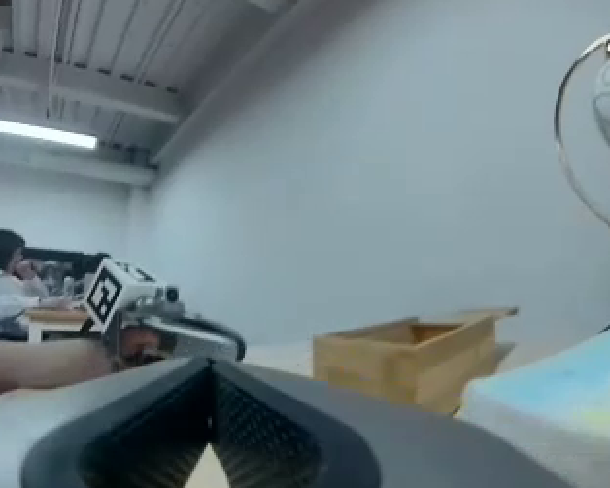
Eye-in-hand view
Question: Range to the wooden box at [416, 362]?
A) 0.23 m B) 2.30 m C) 0.50 m D) 1.07 m
Answer: A)

Question: What is the depth value of the spot at [22, 51]?
A) 2.11 m B) 1.44 m
Answer: B)

Question: How far does the spot at [14, 197] lie from the point of view of this shot?
A) 2.46 m B) 4.41 m
Answer: A)

Question: Need to know how much deeper the spot at [70, 168] is than the spot at [449, 218].
A) 1.68 m B) 2.68 m C) 4.26 m D) 6.77 m
Answer: A)

Question: What's the straight distance from the spot at [449, 218] over to the spot at [234, 109]?
A) 3.15 m B) 1.73 m
Answer: B)

Question: Tell me the distance from the viewpoint to the spot at [234, 109].
A) 2.09 m B) 1.12 m C) 0.60 m
Answer: A)

Question: What depth would a depth sensor at the camera report for the spot at [100, 92]?
A) 1.99 m B) 1.08 m
Answer: A)

Question: Distance from camera to the spot at [206, 267]: does it exceed 4.6 m?
A) No B) Yes
Answer: A)

